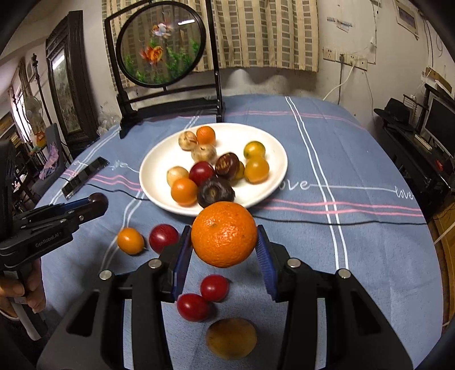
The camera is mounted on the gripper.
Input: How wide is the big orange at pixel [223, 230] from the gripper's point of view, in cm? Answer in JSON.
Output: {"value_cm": 4.1}
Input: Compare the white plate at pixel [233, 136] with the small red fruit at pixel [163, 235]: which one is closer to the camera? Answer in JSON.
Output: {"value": "small red fruit"}
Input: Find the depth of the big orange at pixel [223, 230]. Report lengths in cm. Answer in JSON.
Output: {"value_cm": 9.8}
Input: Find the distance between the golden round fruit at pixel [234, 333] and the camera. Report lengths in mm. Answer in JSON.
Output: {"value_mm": 107}
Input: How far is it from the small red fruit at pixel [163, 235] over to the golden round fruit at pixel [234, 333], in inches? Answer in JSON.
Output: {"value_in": 5.1}
